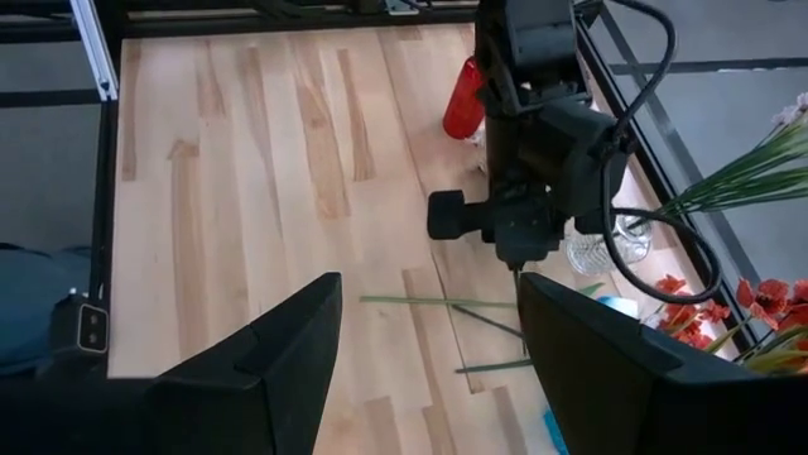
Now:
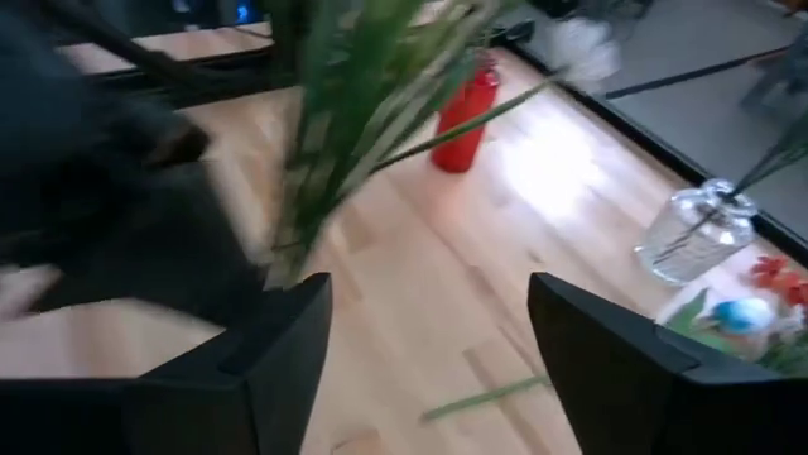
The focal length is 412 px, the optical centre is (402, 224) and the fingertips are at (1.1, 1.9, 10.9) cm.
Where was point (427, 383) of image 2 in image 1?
[370, 280]
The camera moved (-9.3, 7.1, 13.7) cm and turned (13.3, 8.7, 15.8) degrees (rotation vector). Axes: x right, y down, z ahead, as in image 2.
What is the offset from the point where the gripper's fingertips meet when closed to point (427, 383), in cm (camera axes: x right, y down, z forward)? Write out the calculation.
Match in image 1: (370, 280)
Lens distortion: small
Corrected for the turn = (370, 280) rotated by (-13.3, -8.7, -15.8) degrees = (334, 400)
Shift in x = 334 - 427 = -93 px
Pixels from centre = 334 - 402 = -68 px
Depth = (focal length * move right - pixels from centre * move ahead) / shift = (412 * (-9.3) - (-68) * 13.7) / (-93) = (-3831.6 - (-931.6)) / (-93) = -2900 / (-93) = 31.2 cm
Right of the camera = (x - centre x) * depth / focal length = (427 - 402) * 31.2 / 412 = 1.9 cm
Down from the camera = (y - centre y) * depth / focal length = (383 - 224) * 31.2 / 412 = 12.0 cm
From the fingertips = (right, down, depth) - fingertips = (1.9, 12.0, 31.2) - (1.1, 1.9, 10.9) = (0.8, 10.1, 20.3) cm
Between the fingers? no
